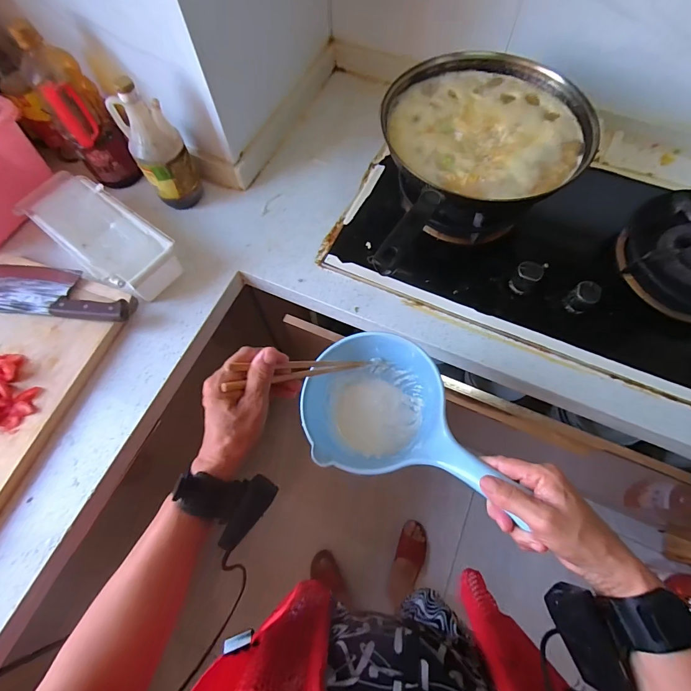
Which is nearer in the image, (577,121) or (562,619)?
(562,619)

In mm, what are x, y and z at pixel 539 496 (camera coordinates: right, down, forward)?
(176, 137, 333)

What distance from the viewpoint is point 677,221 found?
2.040ft

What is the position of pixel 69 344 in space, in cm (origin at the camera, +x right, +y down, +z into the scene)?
(-43.4, -0.1, 57.8)

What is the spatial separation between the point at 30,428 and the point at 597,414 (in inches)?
32.80

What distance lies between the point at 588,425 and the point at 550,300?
0.933ft

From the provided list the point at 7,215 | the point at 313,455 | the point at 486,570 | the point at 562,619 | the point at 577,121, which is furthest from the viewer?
the point at 486,570

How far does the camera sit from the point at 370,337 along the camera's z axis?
1.658 feet

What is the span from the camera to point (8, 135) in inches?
24.41

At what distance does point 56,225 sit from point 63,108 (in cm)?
18.7

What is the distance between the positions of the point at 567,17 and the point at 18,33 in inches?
34.54

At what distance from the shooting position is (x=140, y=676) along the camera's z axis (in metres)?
0.297

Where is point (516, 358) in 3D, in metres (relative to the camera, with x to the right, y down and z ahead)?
(0.269, 0.020, 0.579)

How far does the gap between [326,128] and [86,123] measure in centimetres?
43.9

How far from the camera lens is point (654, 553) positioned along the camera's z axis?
113.0 cm

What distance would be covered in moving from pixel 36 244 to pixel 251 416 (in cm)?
59.4

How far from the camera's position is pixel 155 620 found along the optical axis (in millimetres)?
306

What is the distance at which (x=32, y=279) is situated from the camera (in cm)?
63.4

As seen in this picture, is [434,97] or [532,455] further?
[532,455]

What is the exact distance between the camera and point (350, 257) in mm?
651

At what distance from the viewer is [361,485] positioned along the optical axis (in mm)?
1220

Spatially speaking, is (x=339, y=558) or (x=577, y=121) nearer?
(x=577, y=121)

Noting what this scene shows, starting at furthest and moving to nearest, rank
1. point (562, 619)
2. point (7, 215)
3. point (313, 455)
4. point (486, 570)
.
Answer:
1. point (486, 570)
2. point (7, 215)
3. point (313, 455)
4. point (562, 619)
